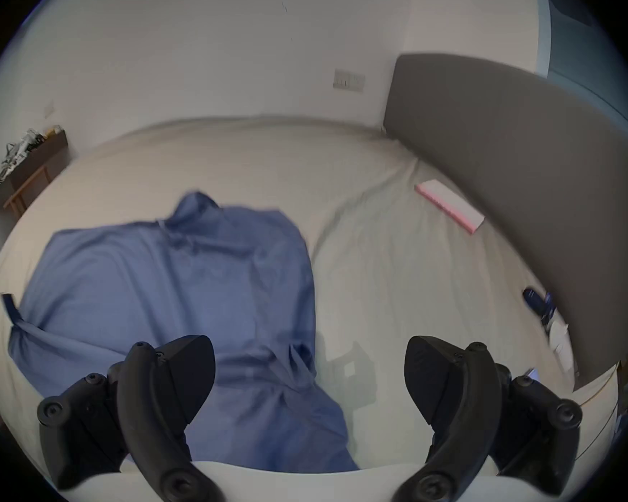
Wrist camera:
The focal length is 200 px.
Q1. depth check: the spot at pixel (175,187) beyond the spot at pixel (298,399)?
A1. yes

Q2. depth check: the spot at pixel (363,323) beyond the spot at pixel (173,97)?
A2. no

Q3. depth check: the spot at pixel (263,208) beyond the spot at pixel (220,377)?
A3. yes

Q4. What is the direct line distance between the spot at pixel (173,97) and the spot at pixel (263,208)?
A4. 108.0 cm

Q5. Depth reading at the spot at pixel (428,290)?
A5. 28.8 cm

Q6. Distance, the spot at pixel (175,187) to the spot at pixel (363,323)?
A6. 48.5 cm

